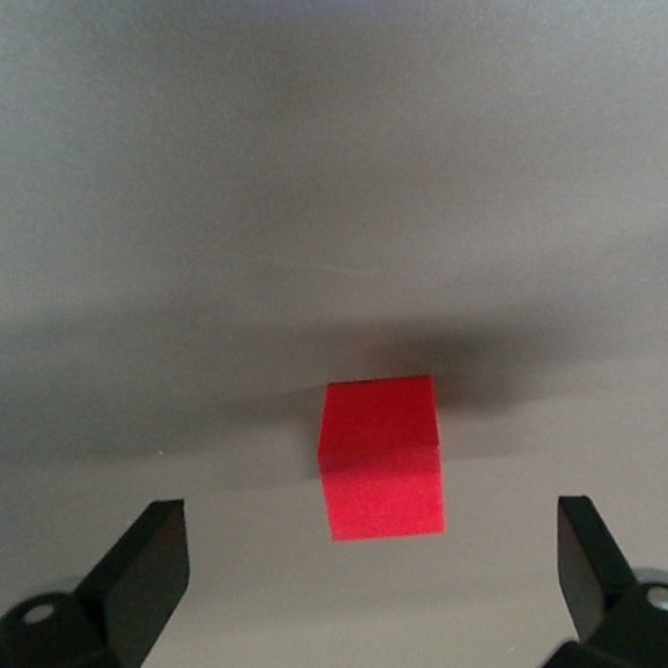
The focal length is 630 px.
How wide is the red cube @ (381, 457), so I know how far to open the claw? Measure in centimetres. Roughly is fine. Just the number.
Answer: 3
